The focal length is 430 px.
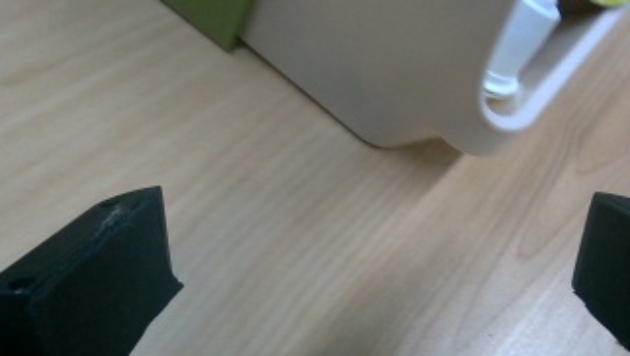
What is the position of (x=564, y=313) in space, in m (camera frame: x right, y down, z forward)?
(0.100, 0.054, 0.163)

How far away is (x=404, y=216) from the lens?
0.593 feet

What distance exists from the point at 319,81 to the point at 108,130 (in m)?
0.10

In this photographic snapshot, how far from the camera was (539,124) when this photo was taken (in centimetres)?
21.1

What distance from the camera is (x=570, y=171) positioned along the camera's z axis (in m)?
0.20

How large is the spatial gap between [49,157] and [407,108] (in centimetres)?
15.2

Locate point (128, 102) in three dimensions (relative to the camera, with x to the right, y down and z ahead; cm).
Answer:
(-8.7, -3.5, 20.3)

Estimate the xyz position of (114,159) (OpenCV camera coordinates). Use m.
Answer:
(-0.086, -0.008, 0.187)

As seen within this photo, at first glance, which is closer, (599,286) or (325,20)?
(599,286)

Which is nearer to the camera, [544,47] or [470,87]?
[470,87]

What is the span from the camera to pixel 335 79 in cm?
18.2

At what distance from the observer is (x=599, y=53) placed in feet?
0.79

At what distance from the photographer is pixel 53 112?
0.20 meters

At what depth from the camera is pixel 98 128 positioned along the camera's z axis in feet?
0.64

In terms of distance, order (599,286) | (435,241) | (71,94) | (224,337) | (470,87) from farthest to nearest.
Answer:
(71,94) → (435,241) → (224,337) → (470,87) → (599,286)

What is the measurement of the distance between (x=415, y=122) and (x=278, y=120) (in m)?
0.07

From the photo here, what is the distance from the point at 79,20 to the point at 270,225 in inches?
6.12

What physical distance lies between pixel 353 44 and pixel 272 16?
0.05m

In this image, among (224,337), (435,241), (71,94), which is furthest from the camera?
(71,94)

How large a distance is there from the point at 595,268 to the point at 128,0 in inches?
9.85

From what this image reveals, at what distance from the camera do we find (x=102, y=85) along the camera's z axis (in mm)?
207

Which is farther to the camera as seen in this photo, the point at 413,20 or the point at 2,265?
the point at 2,265

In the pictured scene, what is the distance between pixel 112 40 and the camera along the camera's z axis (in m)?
0.22
